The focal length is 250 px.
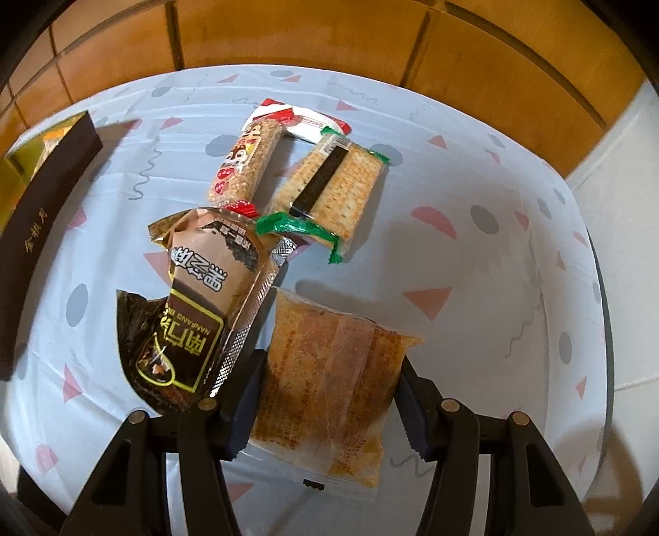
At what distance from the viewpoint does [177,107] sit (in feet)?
0.635

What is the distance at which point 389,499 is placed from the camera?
0.327 feet

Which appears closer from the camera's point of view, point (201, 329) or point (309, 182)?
point (201, 329)

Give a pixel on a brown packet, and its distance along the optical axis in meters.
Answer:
(197, 302), 0.100 meters

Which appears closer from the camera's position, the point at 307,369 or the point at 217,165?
the point at 307,369

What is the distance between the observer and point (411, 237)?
16.3cm

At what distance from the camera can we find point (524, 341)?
0.483 feet

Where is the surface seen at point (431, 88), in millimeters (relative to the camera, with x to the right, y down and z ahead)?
(155, -299, 269)

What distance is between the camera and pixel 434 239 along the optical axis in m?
0.166

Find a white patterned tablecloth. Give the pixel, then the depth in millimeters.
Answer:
(473, 255), 166 millimeters

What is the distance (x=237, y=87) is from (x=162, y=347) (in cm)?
29.2

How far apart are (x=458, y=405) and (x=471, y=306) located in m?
0.096

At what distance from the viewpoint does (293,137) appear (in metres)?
0.185

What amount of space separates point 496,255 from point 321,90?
25.3 cm

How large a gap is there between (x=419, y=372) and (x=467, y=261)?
90mm

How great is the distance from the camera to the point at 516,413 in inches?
2.55

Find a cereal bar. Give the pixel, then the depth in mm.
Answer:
[247, 160], 140 mm

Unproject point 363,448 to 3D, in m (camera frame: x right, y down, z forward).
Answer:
(0.015, 0.067, 0.090)

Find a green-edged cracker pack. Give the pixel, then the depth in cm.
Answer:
(333, 189), 13.9 cm

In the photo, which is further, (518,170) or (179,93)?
(518,170)

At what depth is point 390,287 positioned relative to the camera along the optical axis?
0.483 ft

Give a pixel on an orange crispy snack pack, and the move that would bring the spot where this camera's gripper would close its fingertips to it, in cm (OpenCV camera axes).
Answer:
(330, 380), offset (0.0, -0.1, -3.6)
